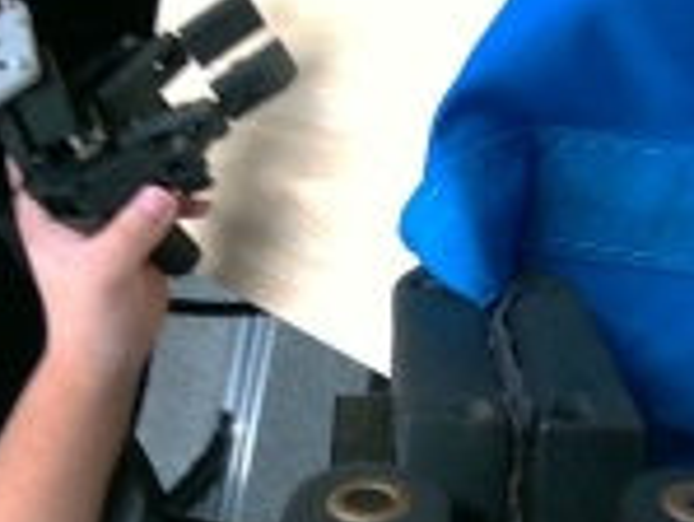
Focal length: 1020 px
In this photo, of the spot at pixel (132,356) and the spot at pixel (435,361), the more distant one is the spot at pixel (132,356).
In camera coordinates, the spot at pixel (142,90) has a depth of 50.6 cm.
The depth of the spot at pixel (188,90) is 57.2 cm.
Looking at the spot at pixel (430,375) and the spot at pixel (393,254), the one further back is the spot at pixel (393,254).
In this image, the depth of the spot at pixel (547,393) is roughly 8.1 cm.
